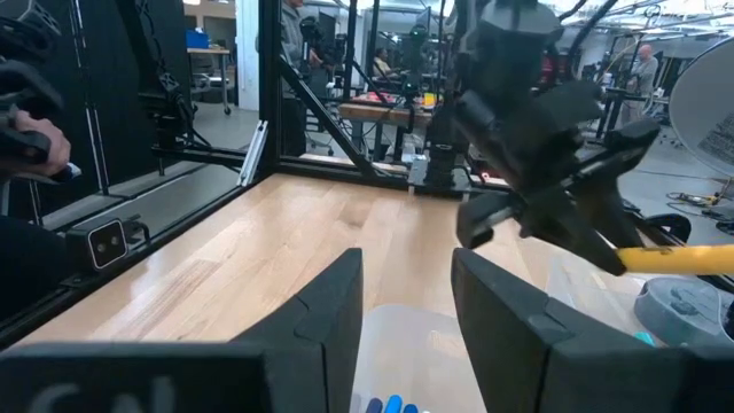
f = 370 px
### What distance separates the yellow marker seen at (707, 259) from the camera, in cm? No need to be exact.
approximately 23 cm

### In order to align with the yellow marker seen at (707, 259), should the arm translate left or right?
right

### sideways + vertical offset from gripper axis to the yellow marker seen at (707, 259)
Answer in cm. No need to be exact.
right 21 cm, down 6 cm

